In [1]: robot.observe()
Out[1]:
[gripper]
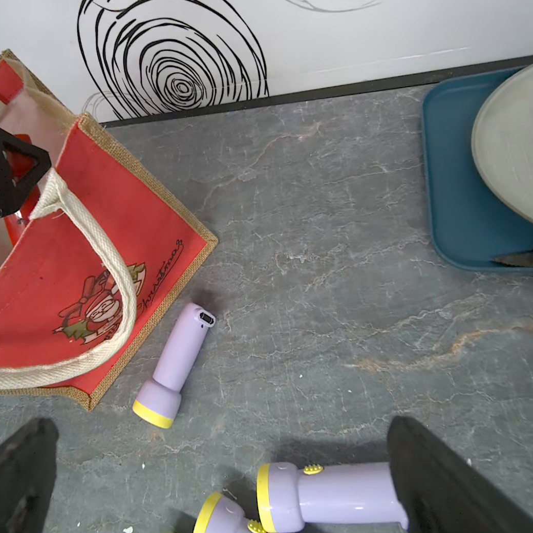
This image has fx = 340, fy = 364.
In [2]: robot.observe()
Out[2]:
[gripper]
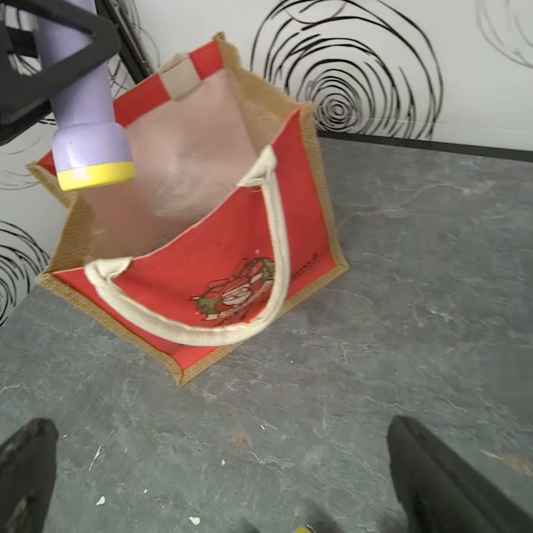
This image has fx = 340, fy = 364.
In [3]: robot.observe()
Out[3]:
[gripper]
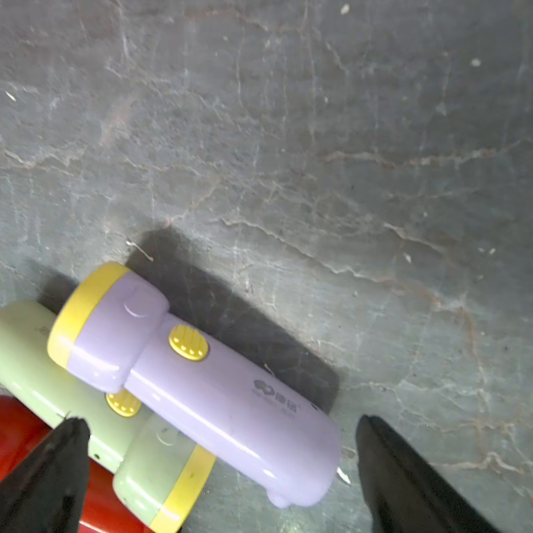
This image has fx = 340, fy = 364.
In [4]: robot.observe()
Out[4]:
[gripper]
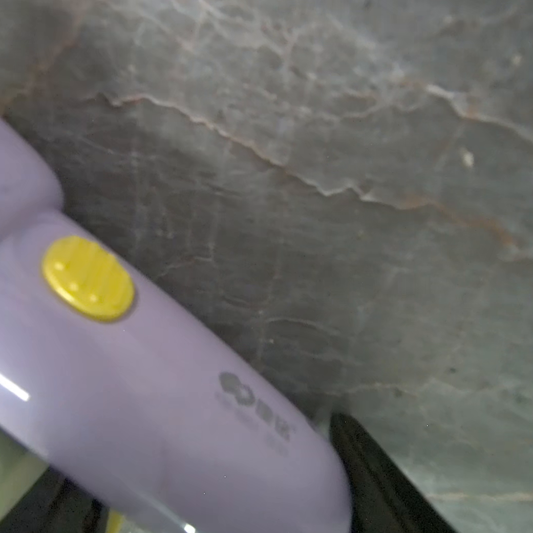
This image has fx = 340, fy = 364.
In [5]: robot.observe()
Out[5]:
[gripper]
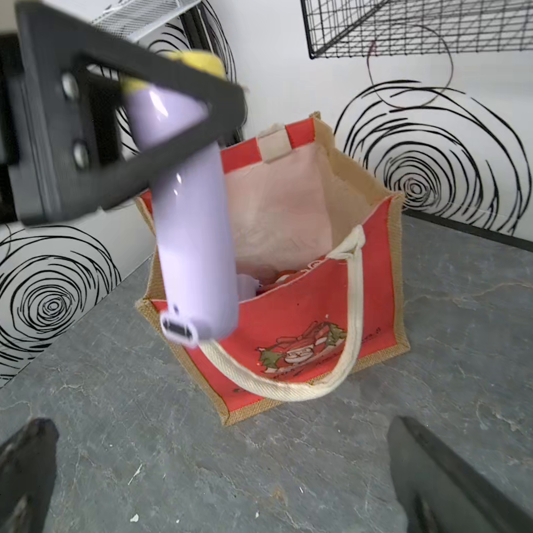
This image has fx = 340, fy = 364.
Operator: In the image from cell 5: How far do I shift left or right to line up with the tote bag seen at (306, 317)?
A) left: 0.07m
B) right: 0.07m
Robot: B) right: 0.07m
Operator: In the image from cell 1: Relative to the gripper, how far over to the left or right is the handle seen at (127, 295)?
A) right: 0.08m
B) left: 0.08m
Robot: B) left: 0.08m
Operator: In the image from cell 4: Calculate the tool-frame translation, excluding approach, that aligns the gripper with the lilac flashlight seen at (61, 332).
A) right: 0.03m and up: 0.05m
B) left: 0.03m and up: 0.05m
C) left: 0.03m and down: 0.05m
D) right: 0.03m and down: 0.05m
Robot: B) left: 0.03m and up: 0.05m
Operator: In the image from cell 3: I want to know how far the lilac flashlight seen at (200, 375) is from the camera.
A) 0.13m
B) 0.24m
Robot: A) 0.13m
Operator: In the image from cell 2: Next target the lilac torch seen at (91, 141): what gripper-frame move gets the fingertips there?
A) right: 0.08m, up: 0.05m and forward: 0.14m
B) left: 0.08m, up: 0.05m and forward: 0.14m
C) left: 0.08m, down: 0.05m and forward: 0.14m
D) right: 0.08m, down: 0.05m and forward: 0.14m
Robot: B) left: 0.08m, up: 0.05m and forward: 0.14m
